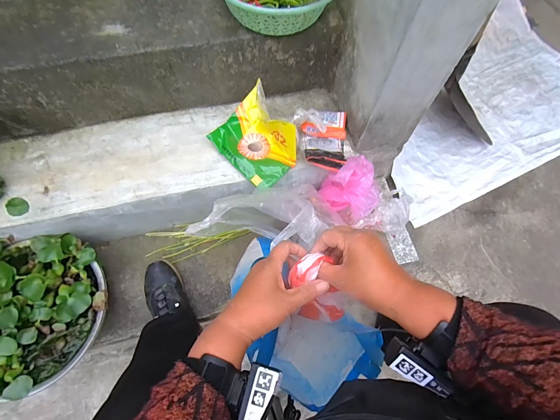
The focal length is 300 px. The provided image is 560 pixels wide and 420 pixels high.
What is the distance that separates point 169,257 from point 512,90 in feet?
4.876

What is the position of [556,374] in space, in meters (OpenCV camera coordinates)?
(0.230, 0.136, 0.247)

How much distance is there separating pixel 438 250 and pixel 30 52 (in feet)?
4.023

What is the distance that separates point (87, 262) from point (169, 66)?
50.2cm

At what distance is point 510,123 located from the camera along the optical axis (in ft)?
3.919

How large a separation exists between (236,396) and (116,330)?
0.588m

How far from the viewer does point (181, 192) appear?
28.79 inches

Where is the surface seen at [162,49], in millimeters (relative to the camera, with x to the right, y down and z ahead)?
(-262, -358, 661)

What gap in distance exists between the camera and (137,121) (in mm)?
805

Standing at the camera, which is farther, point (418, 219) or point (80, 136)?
point (418, 219)

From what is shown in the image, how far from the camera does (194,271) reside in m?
0.816

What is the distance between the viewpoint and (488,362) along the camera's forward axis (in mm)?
267

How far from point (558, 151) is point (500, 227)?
1.370ft

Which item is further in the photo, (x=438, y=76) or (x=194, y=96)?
(x=194, y=96)

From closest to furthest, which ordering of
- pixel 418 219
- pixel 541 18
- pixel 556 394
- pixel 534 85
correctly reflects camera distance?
pixel 556 394
pixel 418 219
pixel 534 85
pixel 541 18

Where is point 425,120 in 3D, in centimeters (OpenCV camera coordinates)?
(56.2, -34.5, 114.6)

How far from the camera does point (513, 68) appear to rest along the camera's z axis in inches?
51.47

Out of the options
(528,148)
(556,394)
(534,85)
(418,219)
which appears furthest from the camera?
(534,85)

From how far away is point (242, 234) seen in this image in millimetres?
853

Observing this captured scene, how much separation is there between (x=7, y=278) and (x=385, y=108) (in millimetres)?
931

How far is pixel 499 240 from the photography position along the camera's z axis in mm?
1029

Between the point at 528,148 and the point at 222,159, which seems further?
the point at 528,148

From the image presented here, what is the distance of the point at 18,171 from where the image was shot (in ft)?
2.392
